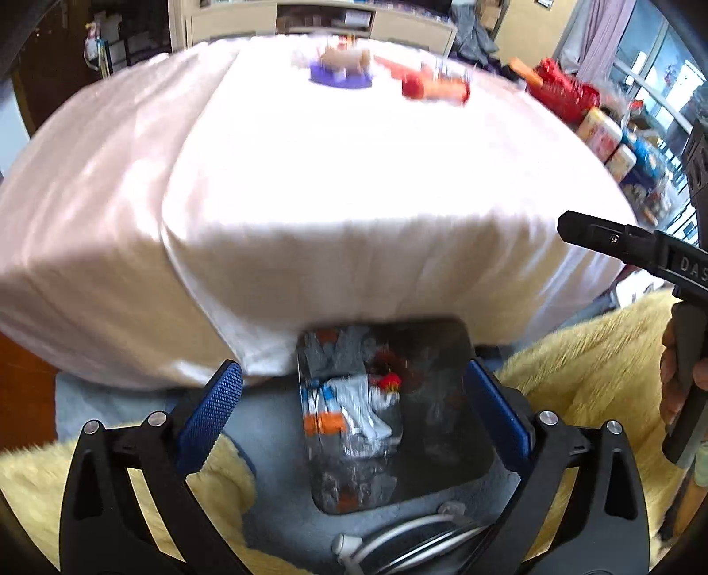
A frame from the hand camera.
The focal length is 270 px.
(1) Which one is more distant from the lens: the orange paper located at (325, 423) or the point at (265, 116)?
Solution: The orange paper located at (325, 423) is further away.
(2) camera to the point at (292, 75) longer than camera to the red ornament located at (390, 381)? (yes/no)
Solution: No.
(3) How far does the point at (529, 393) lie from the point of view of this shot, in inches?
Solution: The depth is 11.4 inches.
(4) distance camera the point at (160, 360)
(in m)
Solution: Depth: 0.228 meters.
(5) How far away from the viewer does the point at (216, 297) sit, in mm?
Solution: It's roughly 169 millimeters from the lens.
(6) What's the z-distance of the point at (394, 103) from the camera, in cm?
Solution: 22.5 centimeters from the camera.
